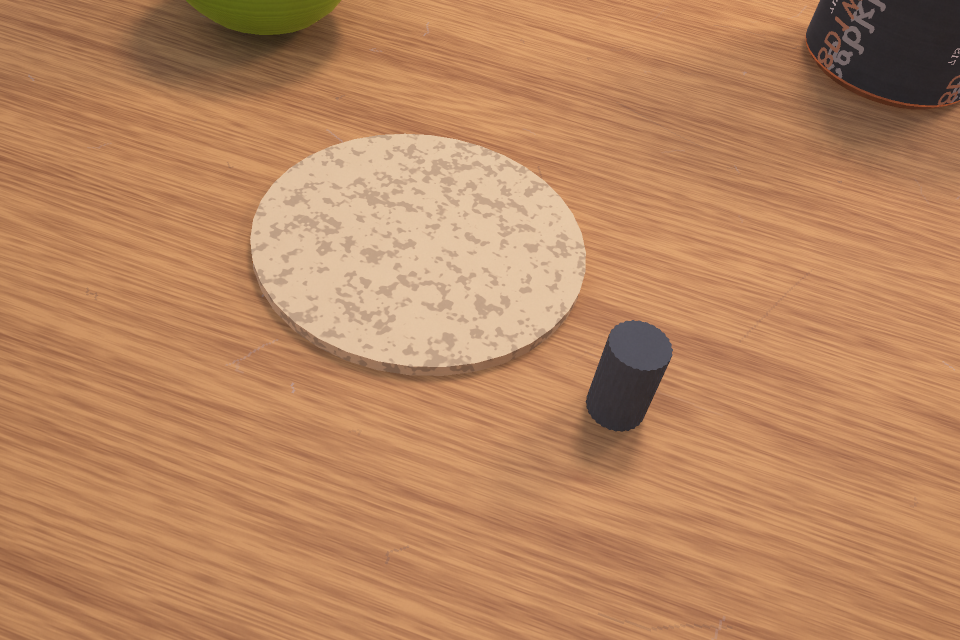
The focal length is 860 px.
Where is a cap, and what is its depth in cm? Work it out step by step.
Position in the image: (628, 375)
Endpoints: (605, 427), (649, 324)
Size in pixels = √((649 − 605)² + (427 − 324)²) = 112 px
True size ≈ 3.1 cm
Distance from the camera = focal length × true size / size in pixels = 860 × 3.1 / 112 = 23.8 cm
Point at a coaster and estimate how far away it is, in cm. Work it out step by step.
Position in the image: (417, 254)
Endpoints: (252, 229), (582, 280)
Size in pixels = √((582 − 252)² + (280 − 229)²) = 334 px
True size ≈ 10.3 cm
Distance from the camera = focal length × true size / size in pixels = 860 × 10.3 / 334 = 26.5 cm
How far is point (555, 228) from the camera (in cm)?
28.1
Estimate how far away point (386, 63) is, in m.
0.339
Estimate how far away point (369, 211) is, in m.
0.275
